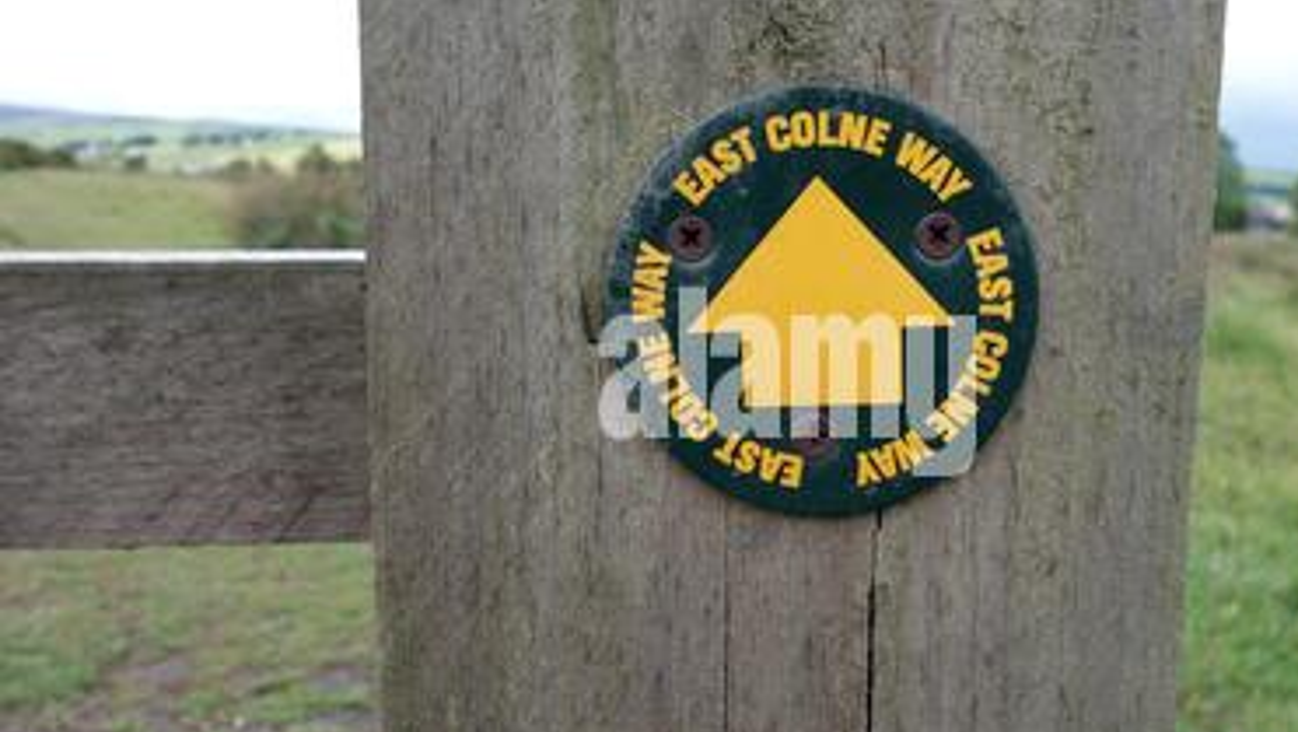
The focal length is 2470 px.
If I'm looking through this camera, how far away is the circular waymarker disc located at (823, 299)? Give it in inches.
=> It's about 17.2 inches away.
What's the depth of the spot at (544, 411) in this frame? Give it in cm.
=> The camera is 44.0 centimetres from the spot at (544, 411).
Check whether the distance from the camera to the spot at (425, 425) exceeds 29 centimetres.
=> Yep
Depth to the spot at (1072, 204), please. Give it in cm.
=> That's 44.4 centimetres.
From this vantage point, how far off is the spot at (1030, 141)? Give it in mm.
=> Estimated at 441 millimetres.
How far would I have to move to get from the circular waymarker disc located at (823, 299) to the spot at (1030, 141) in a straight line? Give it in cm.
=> Straight line: 4.7 centimetres.
